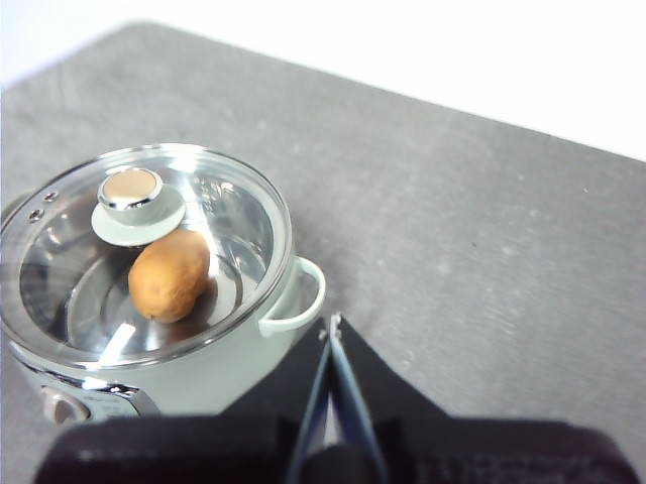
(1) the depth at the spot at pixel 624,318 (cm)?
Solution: Somewhere near 49.9 cm.
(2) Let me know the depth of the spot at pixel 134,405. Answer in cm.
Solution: The spot at pixel 134,405 sits about 32.8 cm away.
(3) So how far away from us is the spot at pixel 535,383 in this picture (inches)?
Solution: That's 17.6 in.
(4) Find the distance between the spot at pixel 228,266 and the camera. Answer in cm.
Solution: 46.5 cm or so.
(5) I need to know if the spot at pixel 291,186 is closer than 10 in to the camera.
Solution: No
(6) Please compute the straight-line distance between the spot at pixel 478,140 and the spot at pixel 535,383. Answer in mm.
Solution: 395 mm or so.
